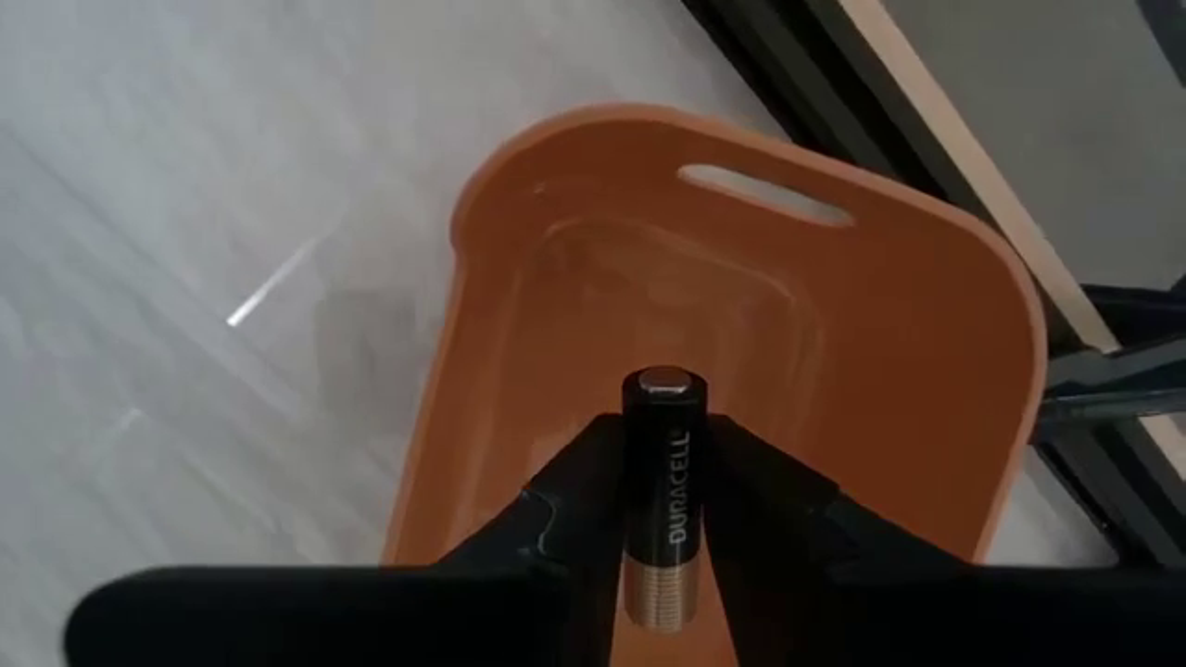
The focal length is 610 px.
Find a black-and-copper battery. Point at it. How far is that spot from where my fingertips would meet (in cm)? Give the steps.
Where the fingertips would meet: pixel (656, 438), depth ≈ 10.9 cm
Black-and-copper battery: pixel (660, 490), depth ≈ 9.2 cm
Ahead = object depth - fingertip depth = 9.2 - 10.9 = -1.7 cm
Right of the fingertips ≈ -0.1 cm
Down from the fingertips ≈ 0.5 cm
Straight-line distance = √(ahead² + right² + down²) = √((-1.7)² + (-0.1)² + 0.5²) = 1.8 cm
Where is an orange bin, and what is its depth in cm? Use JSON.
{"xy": [890, 427], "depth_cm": 13.1}
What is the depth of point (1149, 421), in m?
0.153
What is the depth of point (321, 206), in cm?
13.9
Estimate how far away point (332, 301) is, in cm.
14.2
